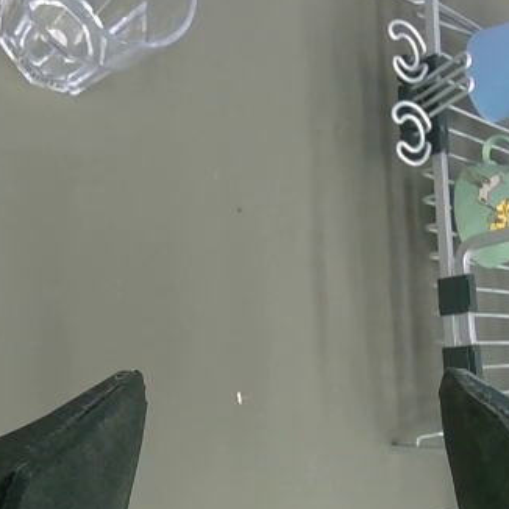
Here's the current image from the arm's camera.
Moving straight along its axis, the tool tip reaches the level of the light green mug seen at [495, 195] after 32.2 cm.
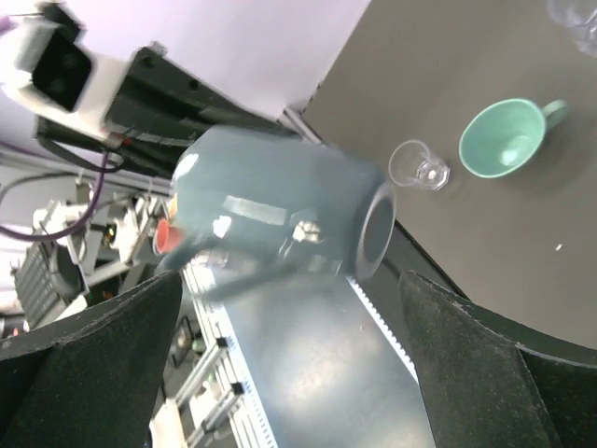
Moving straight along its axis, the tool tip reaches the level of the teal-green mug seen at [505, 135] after 30.3 cm.
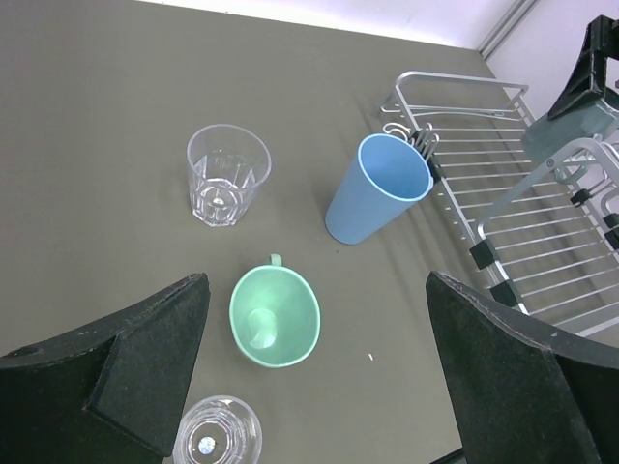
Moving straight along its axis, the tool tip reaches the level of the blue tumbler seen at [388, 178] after 26.1 cm.
